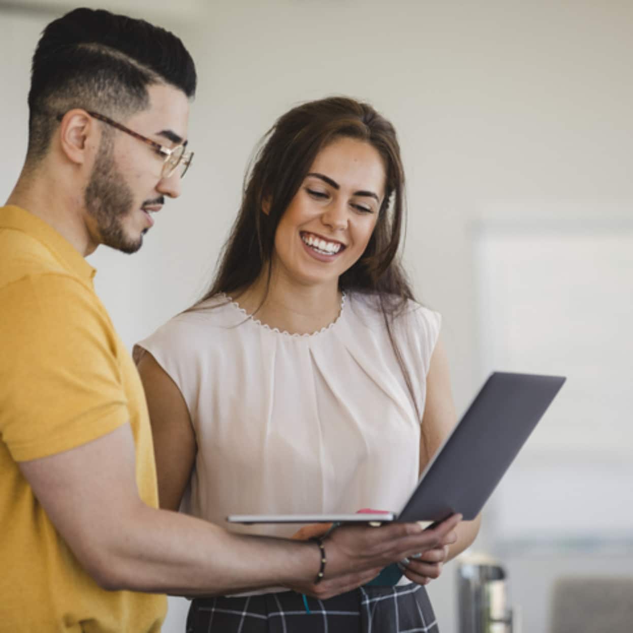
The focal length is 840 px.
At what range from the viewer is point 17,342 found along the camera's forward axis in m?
0.97

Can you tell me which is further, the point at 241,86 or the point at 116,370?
the point at 241,86

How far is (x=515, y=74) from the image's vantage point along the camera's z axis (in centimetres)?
386

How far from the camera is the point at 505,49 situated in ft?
12.7

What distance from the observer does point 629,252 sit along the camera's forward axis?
3834mm

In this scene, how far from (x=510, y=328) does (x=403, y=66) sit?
1.28 metres

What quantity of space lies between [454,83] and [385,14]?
1.45ft

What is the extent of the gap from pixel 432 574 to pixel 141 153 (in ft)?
2.86

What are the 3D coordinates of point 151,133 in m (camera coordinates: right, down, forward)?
(-0.24, -0.27, 1.22)

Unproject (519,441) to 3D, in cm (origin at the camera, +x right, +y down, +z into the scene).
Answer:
(33, 20, 137)

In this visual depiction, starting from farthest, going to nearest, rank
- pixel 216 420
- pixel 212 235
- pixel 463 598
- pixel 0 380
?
pixel 212 235 → pixel 463 598 → pixel 216 420 → pixel 0 380

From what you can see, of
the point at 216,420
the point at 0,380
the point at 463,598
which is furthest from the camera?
the point at 463,598

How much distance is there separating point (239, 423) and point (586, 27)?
3.09 m

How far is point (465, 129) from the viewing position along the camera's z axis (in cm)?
382

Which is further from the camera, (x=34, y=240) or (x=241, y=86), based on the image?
(x=241, y=86)

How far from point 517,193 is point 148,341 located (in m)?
2.60

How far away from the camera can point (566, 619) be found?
325 centimetres

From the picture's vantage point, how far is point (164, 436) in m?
1.56

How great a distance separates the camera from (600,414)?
3.77 m

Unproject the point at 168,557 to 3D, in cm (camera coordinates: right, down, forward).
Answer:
(-19, 30, 106)

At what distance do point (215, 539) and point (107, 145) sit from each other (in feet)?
1.86

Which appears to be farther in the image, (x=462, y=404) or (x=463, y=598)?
(x=462, y=404)

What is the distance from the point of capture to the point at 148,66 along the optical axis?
125 centimetres
